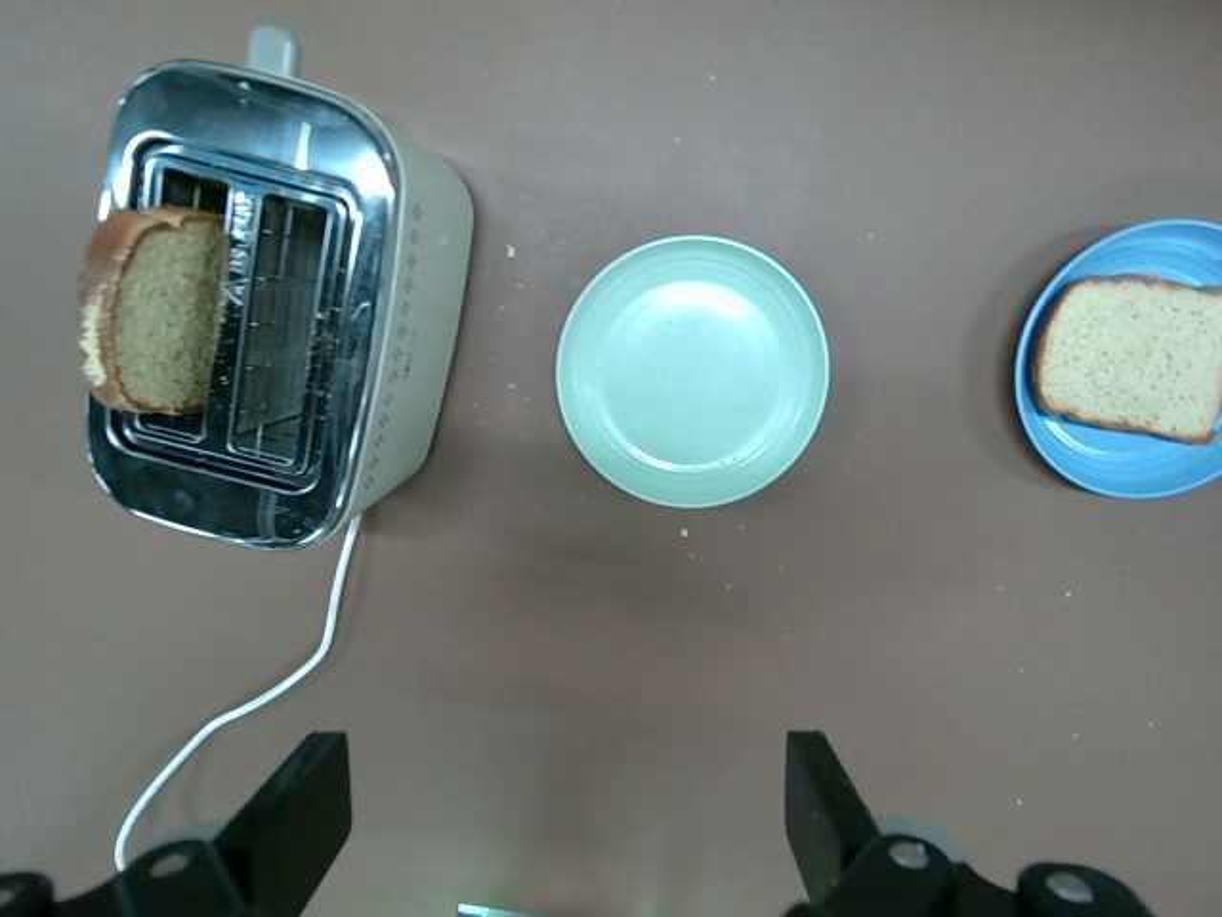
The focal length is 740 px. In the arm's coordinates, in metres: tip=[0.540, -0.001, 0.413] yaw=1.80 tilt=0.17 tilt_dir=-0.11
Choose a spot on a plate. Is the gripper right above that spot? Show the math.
Plate: pixel (694, 367)
Spot straight below the gripper: (633, 415)
Error right in the picture ≈ 0.046 m
Error up in the picture ≈ 0.034 m
Picture right, in the arm's axes = (cos(yaw), sin(yaw)) = (cos(1.80), sin(1.80)) = (-0.227, 0.974)
Picture up, in the arm's axes = (-sin(yaw), cos(yaw)) = (-0.974, -0.227)
Move = error right × picture right + error up × picture up = 0.046 × (-0.227, 0.974) + 0.034 × (-0.974, -0.227) = (-0.044, 0.037) m
Goal = tip + move = (0.540, -0.001) + (-0.044, 0.037) = (0.496, 0.036) m
Length of the move = √((-0.044)² + 0.037²) = 0.057 m
Lined up (within 0.02 m)? 0.057 ≥ 0.02, so no
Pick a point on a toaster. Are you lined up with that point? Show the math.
Toaster: pixel (350, 220)
Spot straight below the gripper: (633, 415)
Error right in the picture ≈ -0.135 m
Error up in the picture ≈ 0.132 m
Picture right, in the arm's axes = (cos(yaw), sin(yaw)) = (cos(1.80), sin(1.80)) = (-0.227, 0.974)
Picture up, in the arm's axes = (-sin(yaw), cos(yaw)) = (-0.974, -0.227)
Move = error right × picture right + error up × picture up = -0.135 × (-0.227, 0.974) + 0.132 × (-0.974, -0.227) = (-0.098, -0.161) m
Goal = tip + move = (0.540, -0.001) + (-0.098, -0.161) = (0.442, -0.162) m
Length of the move = √((-0.098)² + (-0.161)²) = 0.188 m
Lined up (within 0.02 m)? 0.188 ≥ 0.02, so no
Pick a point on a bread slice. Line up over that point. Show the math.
Bread slice: pixel (155, 262)
Spot straight below the gripper: (633, 415)
Error right in the picture ≈ -0.225 m
Error up in the picture ≈ 0.113 m
Picture right, in the arm's axes = (cos(yaw), sin(yaw)) = (cos(1.80), sin(1.80)) = (-0.227, 0.974)
Picture up, in the arm's axes = (-sin(yaw), cos(yaw)) = (-0.974, -0.227)
Move = error right × picture right + error up × picture up = -0.225 × (-0.227, 0.974) + 0.113 × (-0.974, -0.227) = (-0.059, -0.245) m
Goal = tip + move = (0.540, -0.001) + (-0.059, -0.245) = (0.481, -0.246) m
Length of the move = √((-0.059)² + (-0.245)²) = 0.252 m
Lined up already (within 0.02 m)? 0.252 ≥ 0.02, so no
